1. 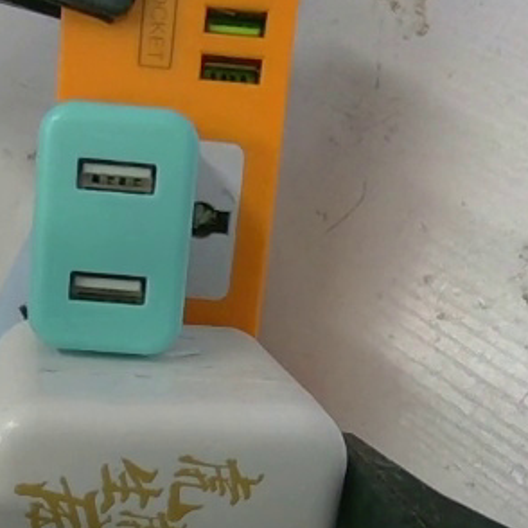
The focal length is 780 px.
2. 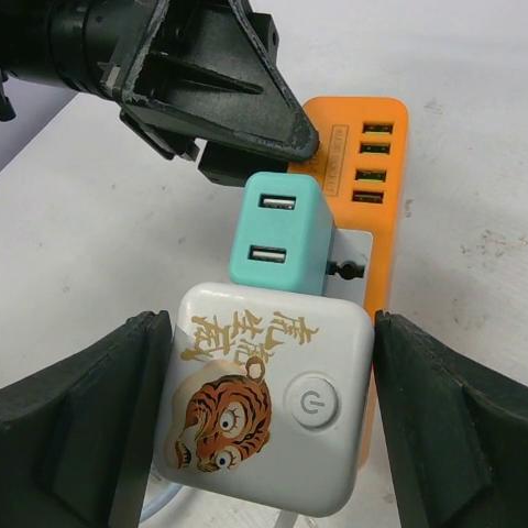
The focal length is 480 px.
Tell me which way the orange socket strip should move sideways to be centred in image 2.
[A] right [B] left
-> B
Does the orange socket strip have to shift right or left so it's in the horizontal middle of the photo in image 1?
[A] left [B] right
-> B
